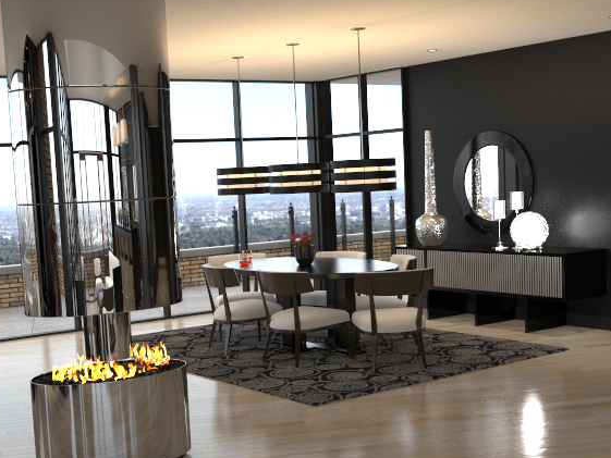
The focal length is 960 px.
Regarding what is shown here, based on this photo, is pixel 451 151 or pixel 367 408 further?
pixel 451 151

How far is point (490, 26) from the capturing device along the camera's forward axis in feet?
27.0

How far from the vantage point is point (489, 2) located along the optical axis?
705cm

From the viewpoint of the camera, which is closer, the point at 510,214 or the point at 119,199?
the point at 119,199

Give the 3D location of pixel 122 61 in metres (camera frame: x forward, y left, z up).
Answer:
(5.03, 0.95, 0.87)

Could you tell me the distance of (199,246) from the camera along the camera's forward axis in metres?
11.3

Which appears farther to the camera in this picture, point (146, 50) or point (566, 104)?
point (566, 104)

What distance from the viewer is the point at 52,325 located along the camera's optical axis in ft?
33.6

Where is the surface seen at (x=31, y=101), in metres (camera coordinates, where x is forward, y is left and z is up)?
(4.92, 1.41, 0.65)

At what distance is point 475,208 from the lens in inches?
404

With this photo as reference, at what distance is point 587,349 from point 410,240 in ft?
10.9

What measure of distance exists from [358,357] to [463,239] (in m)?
2.82

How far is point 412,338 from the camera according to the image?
8895mm

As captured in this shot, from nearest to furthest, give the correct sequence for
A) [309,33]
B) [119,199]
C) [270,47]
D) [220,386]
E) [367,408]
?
[119,199] < [367,408] < [220,386] < [309,33] < [270,47]

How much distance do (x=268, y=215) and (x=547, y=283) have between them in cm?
408

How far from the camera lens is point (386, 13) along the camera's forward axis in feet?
23.9

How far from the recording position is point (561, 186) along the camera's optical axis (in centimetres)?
939

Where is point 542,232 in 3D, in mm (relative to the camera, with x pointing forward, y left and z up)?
(9063, -2209, -36)

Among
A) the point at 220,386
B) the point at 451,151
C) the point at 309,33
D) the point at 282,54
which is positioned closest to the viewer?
the point at 220,386

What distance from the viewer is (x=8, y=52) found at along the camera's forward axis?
4978mm

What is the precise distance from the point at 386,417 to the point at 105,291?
2134mm

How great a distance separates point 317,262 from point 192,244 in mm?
2802

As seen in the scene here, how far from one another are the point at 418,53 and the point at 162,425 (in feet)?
19.0
